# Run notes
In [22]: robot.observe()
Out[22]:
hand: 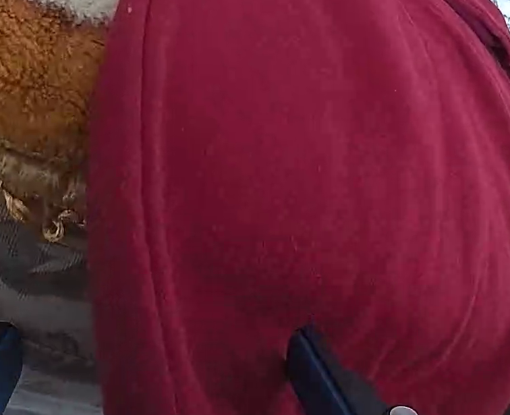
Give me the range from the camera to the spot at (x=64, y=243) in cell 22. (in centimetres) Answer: 9.9 cm
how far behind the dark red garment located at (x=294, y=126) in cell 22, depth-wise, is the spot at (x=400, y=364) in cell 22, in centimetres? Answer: 2.8 cm
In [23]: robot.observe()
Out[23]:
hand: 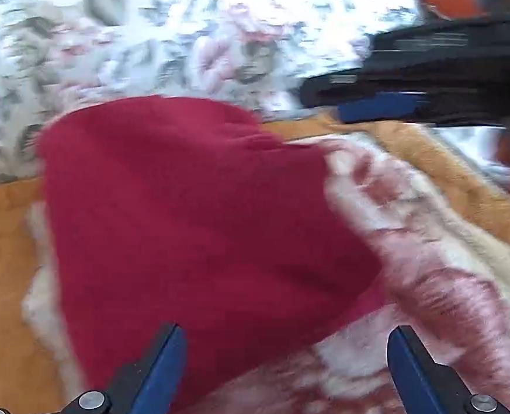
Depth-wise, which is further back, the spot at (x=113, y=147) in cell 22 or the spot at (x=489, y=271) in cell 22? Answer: The spot at (x=489, y=271) in cell 22
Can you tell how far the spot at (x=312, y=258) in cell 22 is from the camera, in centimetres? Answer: 11.2 cm
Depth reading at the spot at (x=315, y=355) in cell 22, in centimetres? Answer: 9.8 cm
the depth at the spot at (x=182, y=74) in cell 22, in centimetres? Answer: 9.1 cm
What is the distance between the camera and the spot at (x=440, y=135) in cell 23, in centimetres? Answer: 39.7 cm
